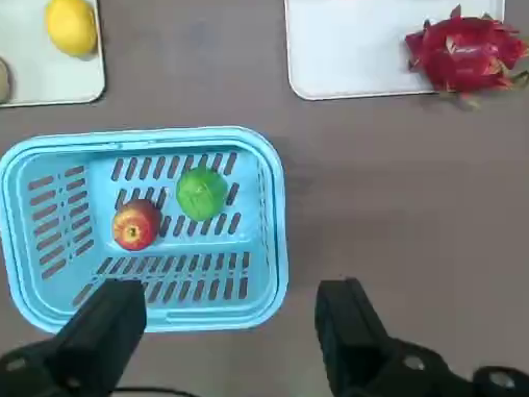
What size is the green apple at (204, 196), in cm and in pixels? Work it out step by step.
Physical span ~ 7.5 cm
Opposite edges: (190, 169), (214, 216)
Span in pixels = sqrt((214 - 190)**2 + (216 - 169)**2) = 53 px
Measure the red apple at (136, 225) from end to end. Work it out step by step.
Physical span ~ 7.2 cm
Opposite edges: (136, 200), (136, 250)
Span in pixels = 250 - 200 = 50 px
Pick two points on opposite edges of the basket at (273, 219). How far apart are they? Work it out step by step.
Physical span ~ 32.2 cm
Opposite edges: (0, 238), (284, 225)
Span in pixels = sqrt((284 - 0)**2 + (238 - 225)**2) = 284 px
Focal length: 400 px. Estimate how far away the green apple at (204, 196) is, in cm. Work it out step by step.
Distance from the camera = focal length * physical span / span in pixels = 400 * 7.5 / 53 = 56.6 cm
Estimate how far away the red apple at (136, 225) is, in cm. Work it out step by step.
Distance from the camera = focal length * physical span / span in pixels = 400 * 7.2 / 50 = 57.6 cm
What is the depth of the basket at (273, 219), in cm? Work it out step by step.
Distance from the camera = focal length * physical span / span in pixels = 400 * 32.2 / 284 = 45.4 cm
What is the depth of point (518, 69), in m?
0.581
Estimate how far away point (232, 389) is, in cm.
67.9
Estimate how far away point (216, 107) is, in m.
0.602
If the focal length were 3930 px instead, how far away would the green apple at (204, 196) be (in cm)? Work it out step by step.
Distance from the camera = focal length * physical span / span in pixels = 3930 * 7.5 / 53 = 556.1 cm
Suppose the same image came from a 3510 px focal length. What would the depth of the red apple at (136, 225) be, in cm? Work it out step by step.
Distance from the camera = focal length * physical span / span in pixels = 3510 * 7.2 / 50 = 505.4 cm
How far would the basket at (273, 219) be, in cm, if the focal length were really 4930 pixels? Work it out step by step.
Distance from the camera = focal length * physical span / span in pixels = 4930 * 32.2 / 284 = 559.0 cm
